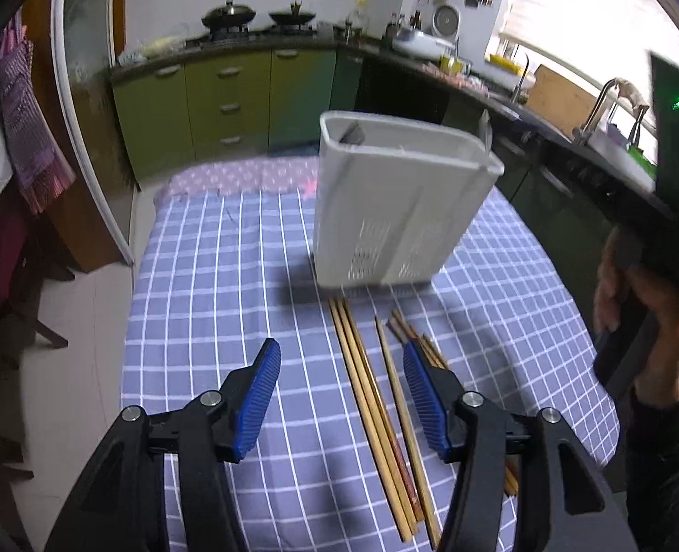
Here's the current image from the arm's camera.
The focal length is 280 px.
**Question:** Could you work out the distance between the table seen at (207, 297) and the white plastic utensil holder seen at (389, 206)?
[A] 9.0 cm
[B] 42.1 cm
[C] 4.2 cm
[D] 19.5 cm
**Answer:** [D] 19.5 cm

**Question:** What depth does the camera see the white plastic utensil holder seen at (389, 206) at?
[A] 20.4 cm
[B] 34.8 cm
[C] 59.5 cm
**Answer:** [A] 20.4 cm

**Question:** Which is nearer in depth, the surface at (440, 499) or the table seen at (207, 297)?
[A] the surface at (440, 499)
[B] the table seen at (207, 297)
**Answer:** [A] the surface at (440, 499)

